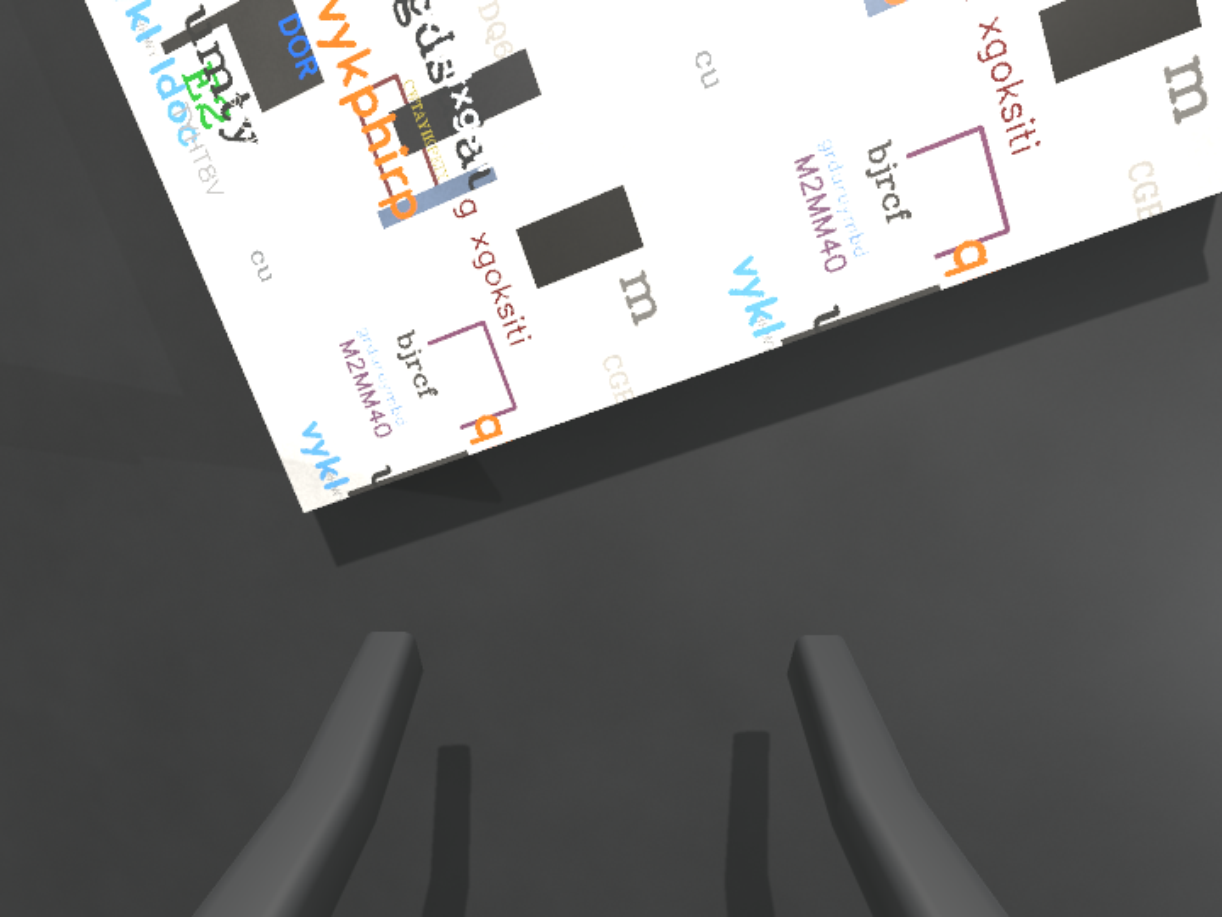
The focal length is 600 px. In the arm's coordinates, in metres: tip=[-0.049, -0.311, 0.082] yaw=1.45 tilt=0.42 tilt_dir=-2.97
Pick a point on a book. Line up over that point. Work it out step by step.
Book: at (625, 185)
Spot straight below the gripper: (628, 572)
Offset right in the picture: about 0.000 m
Offset up in the picture: about 0.096 m
Picture right, in the arm's axes = (cos(yaw), sin(yaw)) = (cos(1.45), sin(1.45)) = (0.121, 0.993)
Picture up, in the arm's axes = (-sin(yaw), cos(yaw)) = (-0.993, 0.121)
Move = offset right * picture right + offset up * picture up = 0.000 * (0.121, 0.993) + 0.096 * (-0.993, 0.121) = (-0.095, 0.012) m
New position = tip + move = (-0.049, -0.311) + (-0.095, 0.012) = (-0.144, -0.299) m
Distance to move = sqrt((-0.095)^2 + 0.012^2) = 0.096 m
Lined up to begin with (within 0.02 m)? 0.096 >= 0.02, so no
